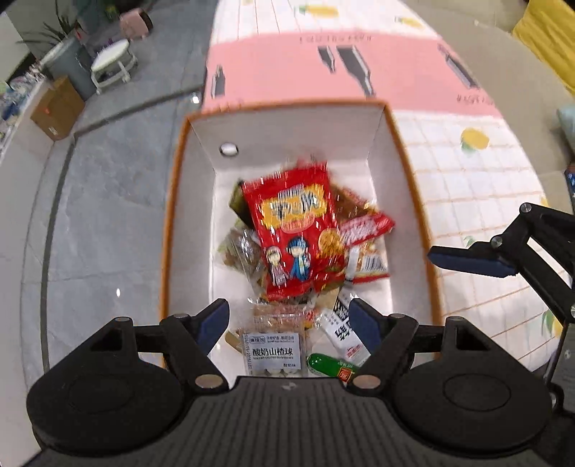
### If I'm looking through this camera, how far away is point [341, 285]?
It's about 27.5 centimeters away.

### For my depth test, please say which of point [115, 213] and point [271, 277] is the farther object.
Point [115, 213] is the farther one.

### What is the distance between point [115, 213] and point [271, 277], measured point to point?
83.8 centimeters or so.

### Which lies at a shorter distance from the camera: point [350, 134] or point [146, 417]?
That's point [146, 417].

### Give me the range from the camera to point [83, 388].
4.5 centimeters.

